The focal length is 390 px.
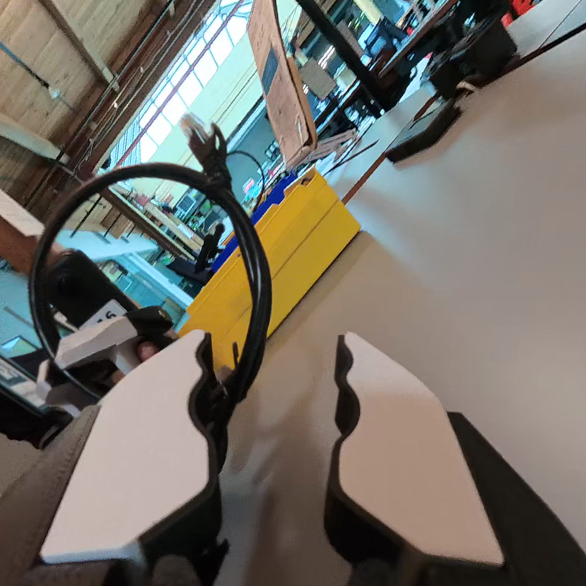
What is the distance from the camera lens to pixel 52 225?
0.187 m

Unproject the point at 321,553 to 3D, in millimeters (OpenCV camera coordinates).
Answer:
(15, 137, 185)

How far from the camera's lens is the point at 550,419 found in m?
0.152

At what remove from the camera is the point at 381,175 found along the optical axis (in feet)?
2.321

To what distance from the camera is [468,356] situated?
216 millimetres

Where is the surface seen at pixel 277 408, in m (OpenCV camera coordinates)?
(-0.015, 0.112, 0.357)

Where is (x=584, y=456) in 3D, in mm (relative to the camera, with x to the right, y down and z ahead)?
(101, 58, 132)

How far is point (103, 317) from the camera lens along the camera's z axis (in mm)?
308

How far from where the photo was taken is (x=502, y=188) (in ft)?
1.078

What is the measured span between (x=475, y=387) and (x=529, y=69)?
439 millimetres

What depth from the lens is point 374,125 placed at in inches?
47.31

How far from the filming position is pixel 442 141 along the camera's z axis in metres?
0.559

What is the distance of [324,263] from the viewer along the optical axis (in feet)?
1.796
